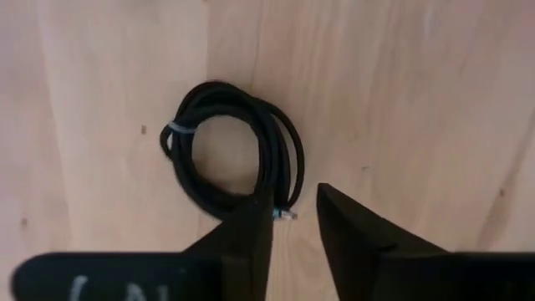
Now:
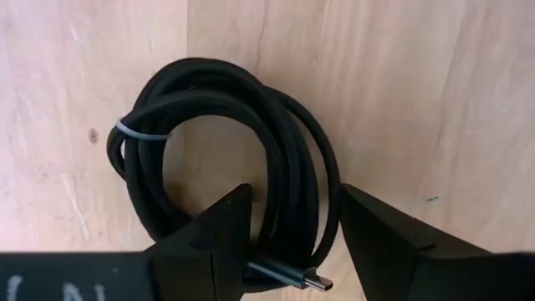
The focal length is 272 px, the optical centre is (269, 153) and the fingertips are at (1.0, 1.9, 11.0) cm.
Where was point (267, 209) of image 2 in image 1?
[258, 176]
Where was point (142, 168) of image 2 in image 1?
[182, 152]
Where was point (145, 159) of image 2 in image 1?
[184, 146]
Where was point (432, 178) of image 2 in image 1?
[365, 154]
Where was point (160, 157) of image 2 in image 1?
[191, 143]
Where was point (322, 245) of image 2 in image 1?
[294, 194]
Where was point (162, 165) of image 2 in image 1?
[191, 148]
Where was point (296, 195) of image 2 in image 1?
[276, 165]
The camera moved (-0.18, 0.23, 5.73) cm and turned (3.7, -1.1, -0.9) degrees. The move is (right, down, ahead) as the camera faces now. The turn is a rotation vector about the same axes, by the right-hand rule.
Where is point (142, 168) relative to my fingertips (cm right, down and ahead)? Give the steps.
Same point in image 1: (182, 152)
Lens distortion: small
Without the rotation = (182, 152) rotated by (-3.7, 1.1, 0.9) degrees = (187, 168)
Shift in x = 187 - 142 = 45 px
Pixels from centre = 187 - 269 = -82 px
Depth = (focal length × move right - pixels from centre × move ahead) / shift = (272 × (-0.18) - (-82) × 5.73) / 45 = (-48.96 - (-469.86)) / 45 = 420.9 / 45 = 9.4 cm
Right of the camera = (x - centre x) × depth / focal length = (142 - 269) × 9.4 / 272 = -4.4 cm
Down from the camera = (y - centre y) × depth / focal length = (168 - 153) × 9.4 / 272 = 0.5 cm
From the fingertips = (right, down, depth) - fingertips = (-4.4, 0.5, 9.4) - (1.0, 1.9, 11.0) = (-5.4, -1.4, -1.6) cm
Between the fingers? no
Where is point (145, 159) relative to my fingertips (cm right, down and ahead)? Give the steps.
Same point in image 1: (184, 146)
Lens distortion: small
Without the rotation = (184, 146) rotated by (-3.7, 1.1, 0.9) degrees = (190, 162)
Shift in x = 190 - 145 = 45 px
Pixels from centre = 190 - 269 = -79 px
Depth = (focal length × move right - pixels from centre × move ahead) / shift = (272 × (-0.18) - (-79) × 5.73) / 45 = (-48.96 - (-452.67)) / 45 = 403.71 / 45 = 9.0 cm
Right of the camera = (x - centre x) × depth / focal length = (145 - 269) × 9.0 / 272 = -4.1 cm
Down from the camera = (y - centre y) × depth / focal length = (159 - 153) × 9.0 / 272 = 0.2 cm
From the fingertips = (right, down, depth) - fingertips = (-4.1, 0.2, 9.0) - (1.0, 1.9, 11.0) = (-5.1, -1.7, -2.0) cm
Between the fingers? no
